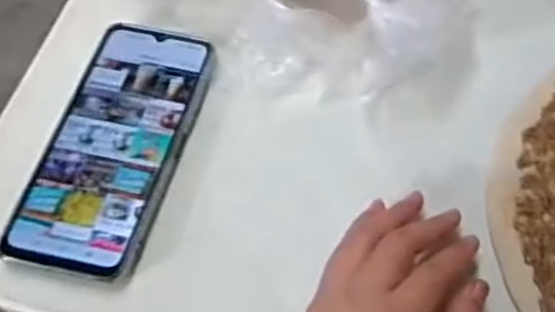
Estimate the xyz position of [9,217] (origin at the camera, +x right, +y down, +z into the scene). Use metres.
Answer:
(-0.155, 0.035, 0.446)

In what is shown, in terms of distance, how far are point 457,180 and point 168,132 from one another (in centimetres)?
18.5

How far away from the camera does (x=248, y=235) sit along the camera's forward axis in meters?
0.431

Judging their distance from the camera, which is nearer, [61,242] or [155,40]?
[61,242]

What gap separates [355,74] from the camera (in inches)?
17.65

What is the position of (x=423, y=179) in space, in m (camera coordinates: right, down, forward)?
(0.092, 0.015, 0.420)

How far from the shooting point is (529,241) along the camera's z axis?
38.4 centimetres

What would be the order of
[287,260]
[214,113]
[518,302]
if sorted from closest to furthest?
[518,302], [287,260], [214,113]

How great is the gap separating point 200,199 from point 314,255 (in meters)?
0.081

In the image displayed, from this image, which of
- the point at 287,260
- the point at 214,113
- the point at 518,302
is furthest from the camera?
the point at 214,113

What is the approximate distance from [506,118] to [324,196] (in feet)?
0.419

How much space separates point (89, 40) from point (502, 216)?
1.009ft

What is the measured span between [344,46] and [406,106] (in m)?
0.059

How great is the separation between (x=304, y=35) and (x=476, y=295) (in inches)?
8.32

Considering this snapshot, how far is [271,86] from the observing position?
1.514ft

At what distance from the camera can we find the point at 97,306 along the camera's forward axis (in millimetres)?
423

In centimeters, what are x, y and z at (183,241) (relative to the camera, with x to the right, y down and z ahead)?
(-5.5, 5.2, 43.6)

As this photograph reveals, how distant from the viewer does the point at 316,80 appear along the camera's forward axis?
45.7 cm

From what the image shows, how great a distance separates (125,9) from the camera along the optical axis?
0.511m

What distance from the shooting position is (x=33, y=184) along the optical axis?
0.449 meters

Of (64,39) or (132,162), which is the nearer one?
(132,162)

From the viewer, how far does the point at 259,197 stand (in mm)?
438

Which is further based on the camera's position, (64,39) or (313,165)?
(64,39)
